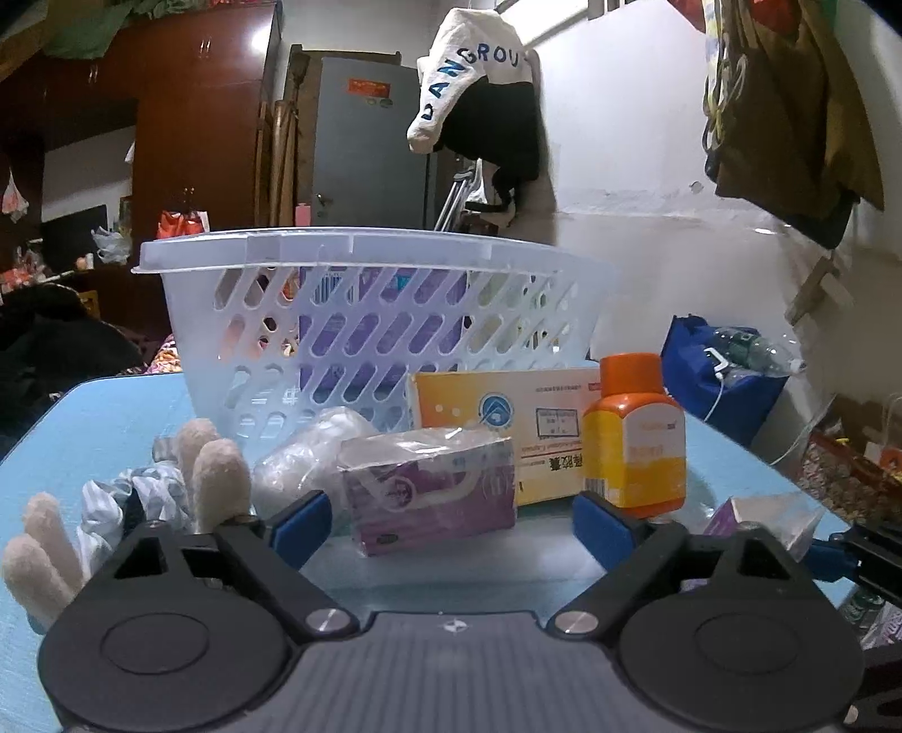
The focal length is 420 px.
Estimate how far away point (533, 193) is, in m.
1.346
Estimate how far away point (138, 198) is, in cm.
168.7
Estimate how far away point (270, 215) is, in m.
2.247
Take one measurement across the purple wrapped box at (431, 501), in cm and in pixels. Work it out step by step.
Physical span ≈ 4.3 cm
Edges: (421, 428), (437, 541)
Span in the image = √((437 − 421)² + (541 − 428)²) = 114 px
